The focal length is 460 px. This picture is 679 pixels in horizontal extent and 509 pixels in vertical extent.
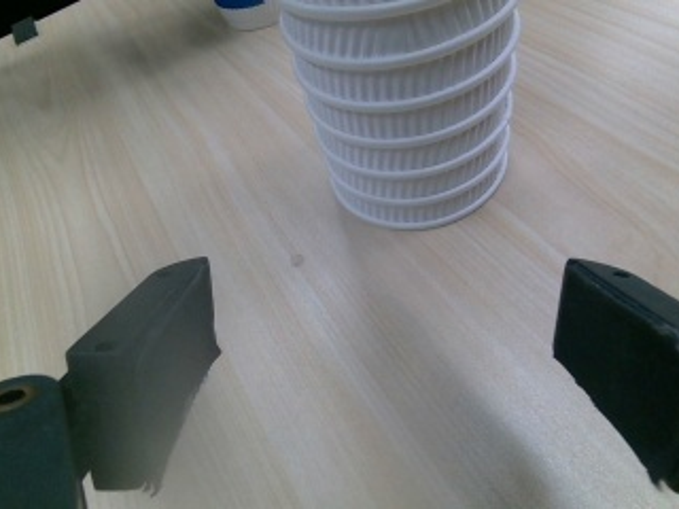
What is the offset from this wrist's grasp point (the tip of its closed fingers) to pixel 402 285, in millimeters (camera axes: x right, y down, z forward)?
(14, 5, 64)

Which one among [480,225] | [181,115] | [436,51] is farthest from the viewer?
[181,115]

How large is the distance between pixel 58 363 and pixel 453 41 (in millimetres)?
189

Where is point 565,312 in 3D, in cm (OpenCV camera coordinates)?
(4.7, 1.2, 9.4)

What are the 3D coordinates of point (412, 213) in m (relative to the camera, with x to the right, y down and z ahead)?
(0.029, -0.016, 0.183)

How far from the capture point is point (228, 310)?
7.32 inches

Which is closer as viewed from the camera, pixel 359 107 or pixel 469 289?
pixel 359 107

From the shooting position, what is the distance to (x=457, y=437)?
14.1 cm

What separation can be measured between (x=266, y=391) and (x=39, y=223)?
0.169m

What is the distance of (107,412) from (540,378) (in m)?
0.127

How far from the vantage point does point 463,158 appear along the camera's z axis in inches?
6.43

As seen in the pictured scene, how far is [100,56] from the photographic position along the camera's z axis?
351 millimetres

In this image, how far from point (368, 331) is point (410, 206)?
5.1 cm

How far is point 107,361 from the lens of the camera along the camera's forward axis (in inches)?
2.49

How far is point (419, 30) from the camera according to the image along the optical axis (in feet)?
0.410

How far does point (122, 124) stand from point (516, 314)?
255 millimetres

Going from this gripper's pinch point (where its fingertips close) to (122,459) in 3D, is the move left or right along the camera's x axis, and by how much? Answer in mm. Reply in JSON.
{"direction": "left", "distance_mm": 41}

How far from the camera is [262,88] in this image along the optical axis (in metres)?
0.276

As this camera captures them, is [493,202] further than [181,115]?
No

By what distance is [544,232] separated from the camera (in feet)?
0.581

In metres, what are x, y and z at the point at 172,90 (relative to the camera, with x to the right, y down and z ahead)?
(-0.107, -0.106, 0.297)

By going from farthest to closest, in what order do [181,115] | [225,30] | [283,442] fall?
[225,30], [181,115], [283,442]

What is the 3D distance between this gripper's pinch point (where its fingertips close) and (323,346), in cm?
6.4

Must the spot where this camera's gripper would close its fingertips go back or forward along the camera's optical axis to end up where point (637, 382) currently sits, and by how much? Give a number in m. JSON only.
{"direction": "back", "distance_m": 0.037}

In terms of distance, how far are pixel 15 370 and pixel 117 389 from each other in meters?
0.165

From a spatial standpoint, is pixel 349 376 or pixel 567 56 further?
pixel 567 56

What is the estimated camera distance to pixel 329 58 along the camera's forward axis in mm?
135
